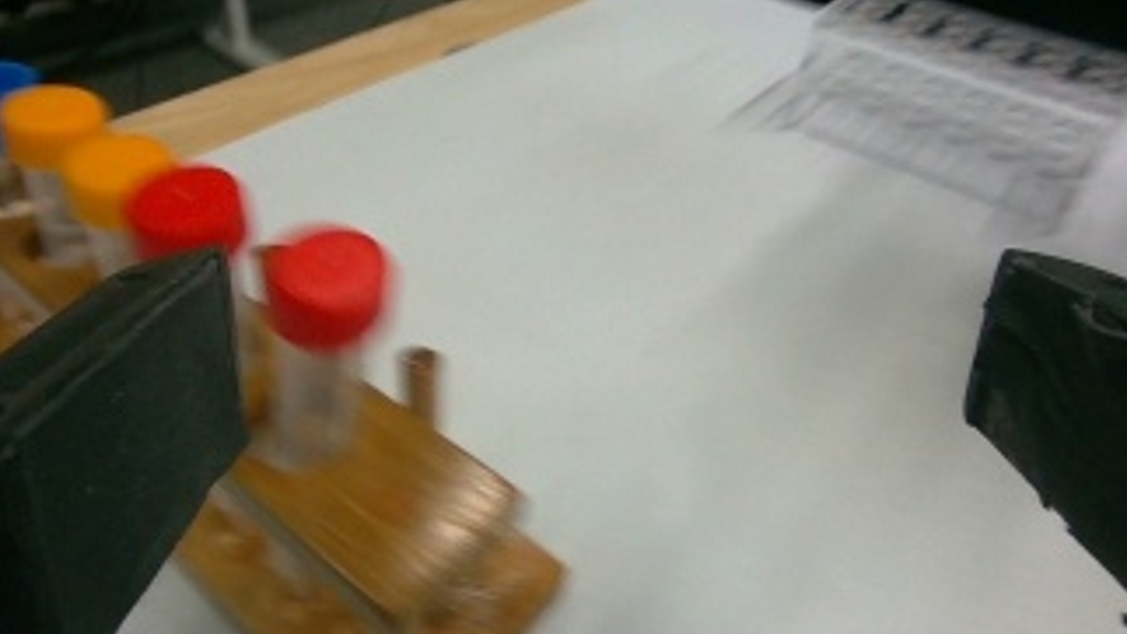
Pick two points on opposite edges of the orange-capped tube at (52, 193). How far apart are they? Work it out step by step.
Real size ≈ 4.3 cm
Edge pixels: (52, 85), (52, 260)
Apparent size = 260 − 85 = 175 px
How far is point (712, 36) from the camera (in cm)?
56.8
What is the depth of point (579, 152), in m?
0.42
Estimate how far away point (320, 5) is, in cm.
210.6
